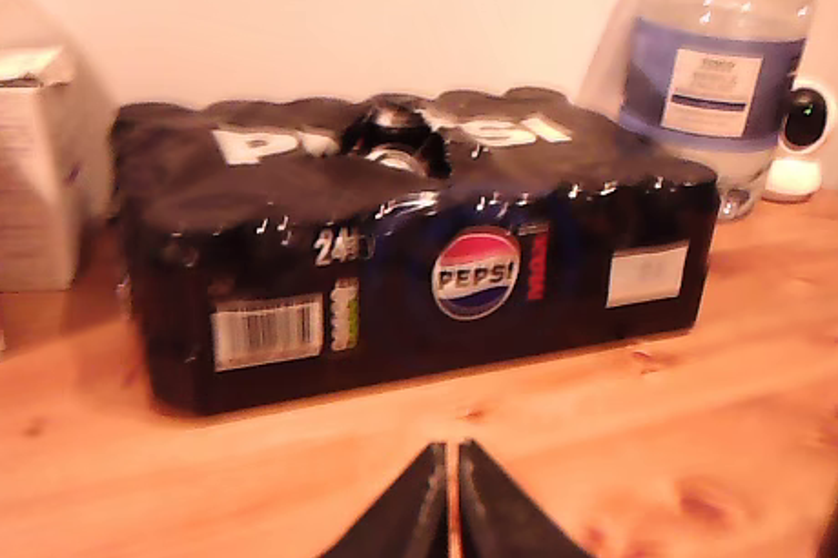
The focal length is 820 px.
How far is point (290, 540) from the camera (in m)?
0.41
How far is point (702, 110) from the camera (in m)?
0.75
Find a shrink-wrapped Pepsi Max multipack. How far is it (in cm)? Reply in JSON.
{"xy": [414, 250], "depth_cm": 48.8}
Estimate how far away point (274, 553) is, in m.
0.40
